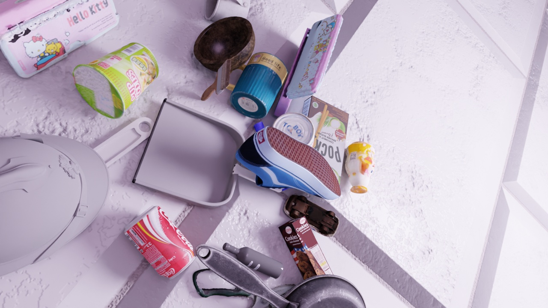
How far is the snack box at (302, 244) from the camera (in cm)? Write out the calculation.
Endpoints: (291, 220), (317, 275)
True size: about 11.3 cm
Apparent size = sqrt((317 - 291)^2 + (275 - 220)^2) = 61 px
Focal length: about 390 px
Distance from the camera = focal length * true size / apparent size = 390 * 11.3 / 61 = 72.2 cm
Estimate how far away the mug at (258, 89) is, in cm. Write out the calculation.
Endpoints: (274, 55), (243, 115)
True size: about 13.3 cm
Apparent size = sqrt((274 - 243)^2 + (115 - 55)^2) = 68 px
Distance from the camera = focal length * true size / apparent size = 390 * 13.3 / 68 = 76.3 cm
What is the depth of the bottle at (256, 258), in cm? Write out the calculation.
Endpoints: (222, 245), (281, 273)
True size: about 11.3 cm
Apparent size = sqrt((281 - 222)^2 + (273 - 245)^2) = 65 px
Distance from the camera = focal length * true size / apparent size = 390 * 11.3 / 65 = 67.8 cm
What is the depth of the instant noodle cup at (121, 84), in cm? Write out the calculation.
Endpoints: (81, 96), (157, 64)
True size: about 13.5 cm
Apparent size = sqrt((157 - 81)^2 + (96 - 64)^2) = 82 px
Distance from the camera = focal length * true size / apparent size = 390 * 13.5 / 82 = 64.2 cm
